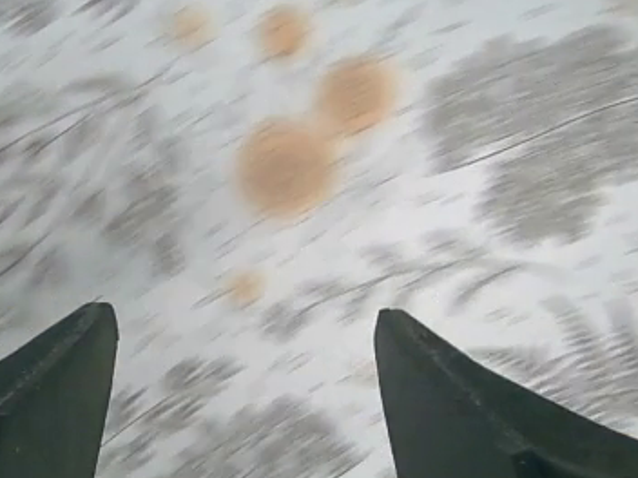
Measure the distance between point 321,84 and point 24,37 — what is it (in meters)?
0.120

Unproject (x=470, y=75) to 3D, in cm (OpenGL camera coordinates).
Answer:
(6.1, 6.6, -29.4)

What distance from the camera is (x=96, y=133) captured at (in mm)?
281

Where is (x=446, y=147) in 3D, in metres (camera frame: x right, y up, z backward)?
(0.052, 0.038, -0.297)

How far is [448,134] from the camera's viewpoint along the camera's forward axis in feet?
0.974

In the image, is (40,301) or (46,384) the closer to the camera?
(46,384)

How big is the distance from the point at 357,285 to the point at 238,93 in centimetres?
9.3

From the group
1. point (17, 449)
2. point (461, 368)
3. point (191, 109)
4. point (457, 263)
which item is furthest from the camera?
point (457, 263)

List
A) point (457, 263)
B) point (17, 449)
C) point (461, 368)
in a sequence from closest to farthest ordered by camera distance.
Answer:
1. point (17, 449)
2. point (461, 368)
3. point (457, 263)

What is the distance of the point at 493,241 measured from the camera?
0.305 meters

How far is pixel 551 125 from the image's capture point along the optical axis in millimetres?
301

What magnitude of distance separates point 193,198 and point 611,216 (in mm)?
175

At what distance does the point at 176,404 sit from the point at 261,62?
0.484 ft

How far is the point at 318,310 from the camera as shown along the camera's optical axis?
30.1cm

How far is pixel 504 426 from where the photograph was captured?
0.287 ft

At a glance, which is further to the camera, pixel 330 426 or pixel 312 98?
pixel 330 426

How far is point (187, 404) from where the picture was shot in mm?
301

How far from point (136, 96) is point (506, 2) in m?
0.153

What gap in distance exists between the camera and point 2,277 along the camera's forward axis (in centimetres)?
28.5

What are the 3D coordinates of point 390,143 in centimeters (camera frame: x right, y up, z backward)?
(2.9, 3.9, -29.5)

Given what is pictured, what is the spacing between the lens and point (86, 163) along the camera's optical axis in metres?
0.282

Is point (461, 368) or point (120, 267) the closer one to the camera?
point (461, 368)

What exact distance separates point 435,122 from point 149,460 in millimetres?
188
